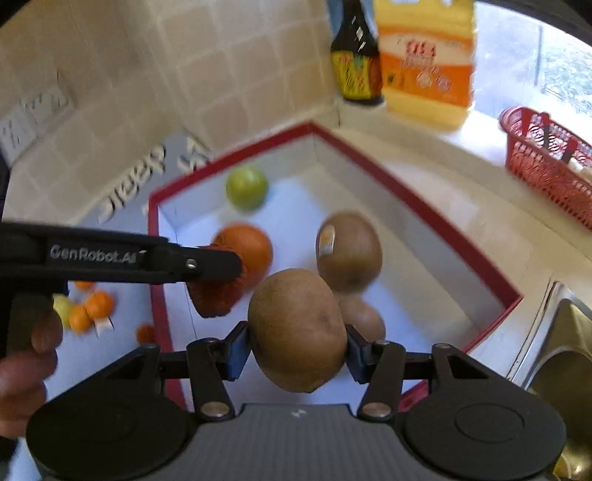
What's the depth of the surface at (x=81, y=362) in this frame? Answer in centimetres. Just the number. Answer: 24.2
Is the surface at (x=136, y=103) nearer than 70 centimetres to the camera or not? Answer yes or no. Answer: yes
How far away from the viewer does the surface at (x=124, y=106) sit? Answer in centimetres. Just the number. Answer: 37.4
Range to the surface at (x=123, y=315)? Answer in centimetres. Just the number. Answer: 27.1
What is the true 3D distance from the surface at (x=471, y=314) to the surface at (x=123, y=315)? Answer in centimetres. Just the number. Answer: 34.9
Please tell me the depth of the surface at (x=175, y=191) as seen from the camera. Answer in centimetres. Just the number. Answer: 29.6
